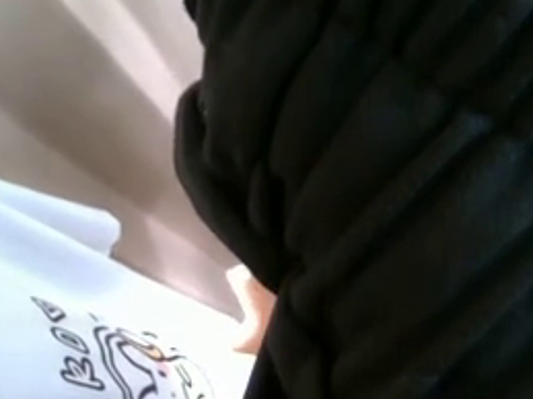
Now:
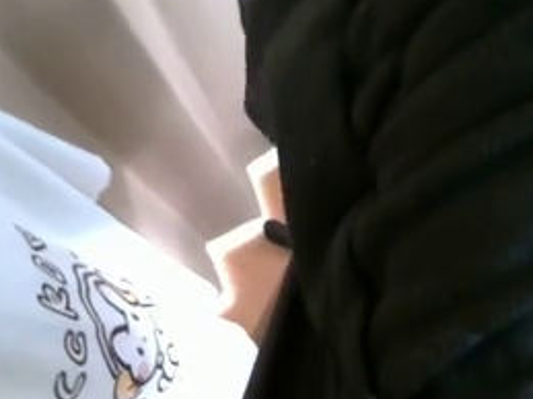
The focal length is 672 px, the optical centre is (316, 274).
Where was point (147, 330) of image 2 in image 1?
[175, 384]
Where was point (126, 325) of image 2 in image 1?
[154, 385]
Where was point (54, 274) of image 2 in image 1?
[76, 344]
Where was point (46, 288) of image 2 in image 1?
[69, 362]
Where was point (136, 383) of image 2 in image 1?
out of view
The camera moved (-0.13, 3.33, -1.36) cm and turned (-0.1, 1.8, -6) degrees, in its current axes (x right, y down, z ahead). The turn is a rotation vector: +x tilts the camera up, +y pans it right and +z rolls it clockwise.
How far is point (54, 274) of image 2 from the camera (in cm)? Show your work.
Same point in image 1: (76, 344)
Lens distortion: small
With the camera's turn undone = (76, 344) rotated by (0.1, -1.8, 6) degrees = (46, 317)
Shift in y = 317 - 274 = 43 px
Pixels from centre = 317 - 274 = 43 px
Depth = (focal length * move down - pixels from centre * move ahead) / shift = (672 * 3.33 - 43 * (-1.36)) / 43 = (2237.76 - (-58.48)) / 43 = 2296.24 / 43 = 53.4 cm
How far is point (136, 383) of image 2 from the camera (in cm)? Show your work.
Same point in image 1: out of view, so can't triangulate
Estimated depth: about 61.2 cm
